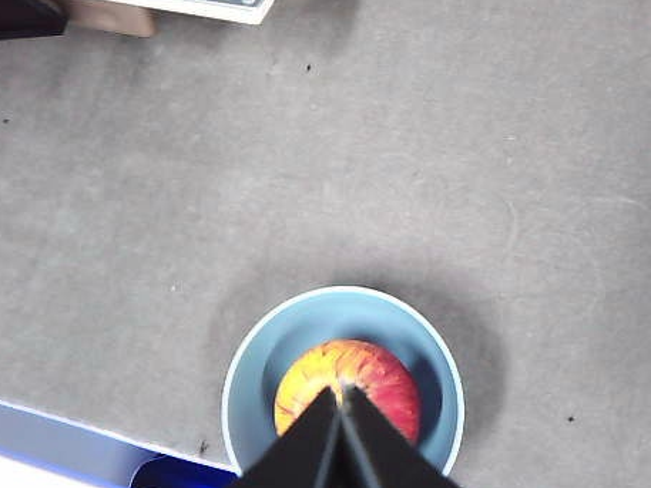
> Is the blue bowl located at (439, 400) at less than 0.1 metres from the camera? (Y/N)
N
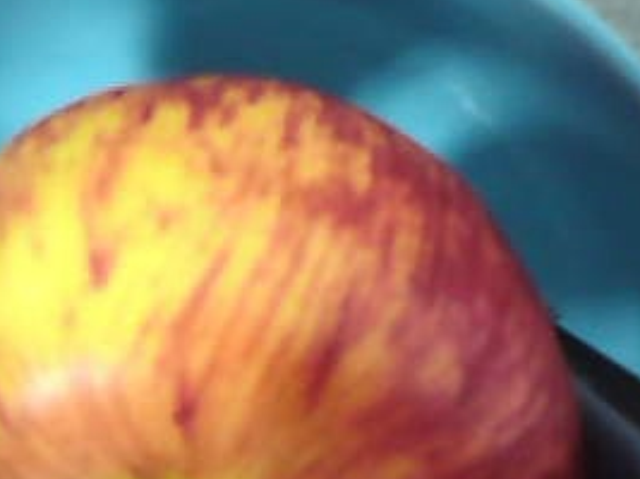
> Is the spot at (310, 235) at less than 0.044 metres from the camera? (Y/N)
N
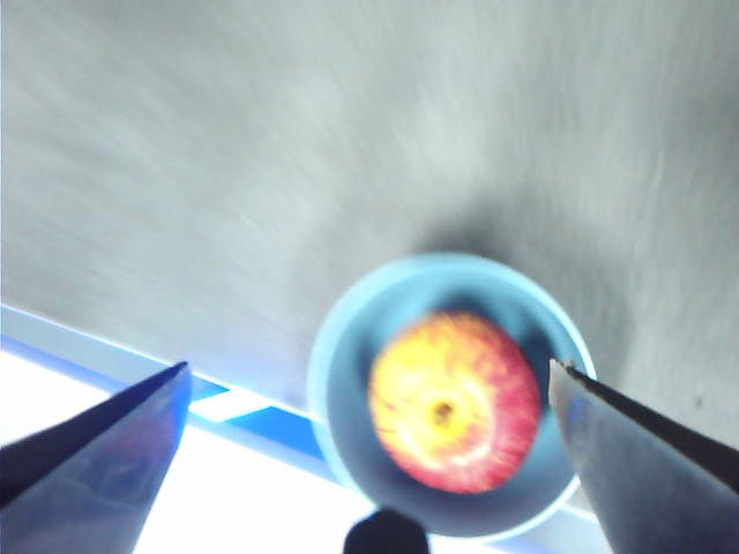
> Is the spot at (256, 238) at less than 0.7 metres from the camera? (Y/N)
Y
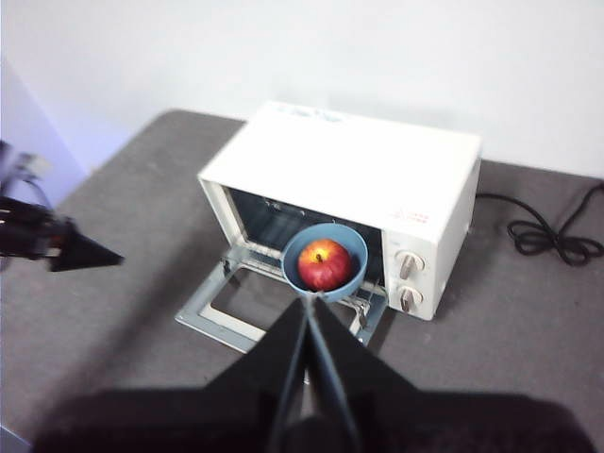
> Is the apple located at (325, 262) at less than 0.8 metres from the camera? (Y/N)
Y
